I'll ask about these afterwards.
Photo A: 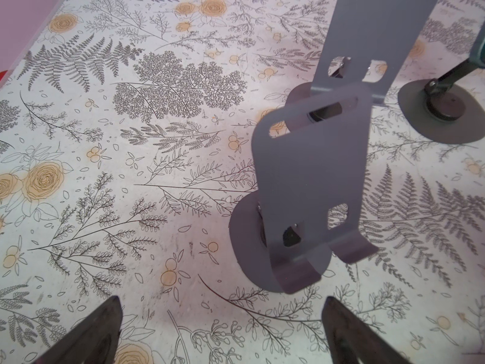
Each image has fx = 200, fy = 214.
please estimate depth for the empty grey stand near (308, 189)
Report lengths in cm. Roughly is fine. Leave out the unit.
10
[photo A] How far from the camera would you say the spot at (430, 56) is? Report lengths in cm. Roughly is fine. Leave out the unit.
28
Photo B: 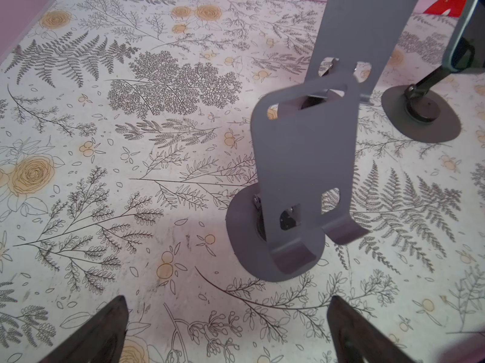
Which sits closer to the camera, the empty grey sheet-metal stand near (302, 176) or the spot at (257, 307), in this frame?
empty grey sheet-metal stand near (302, 176)
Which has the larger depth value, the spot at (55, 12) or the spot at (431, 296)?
spot at (55, 12)
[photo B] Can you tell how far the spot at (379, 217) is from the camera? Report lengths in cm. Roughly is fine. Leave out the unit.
19
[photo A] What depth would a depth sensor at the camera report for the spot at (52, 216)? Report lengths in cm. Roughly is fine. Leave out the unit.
17
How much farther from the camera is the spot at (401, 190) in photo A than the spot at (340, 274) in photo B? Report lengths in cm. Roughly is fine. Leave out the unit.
3
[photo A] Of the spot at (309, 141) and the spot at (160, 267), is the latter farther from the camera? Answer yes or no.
yes
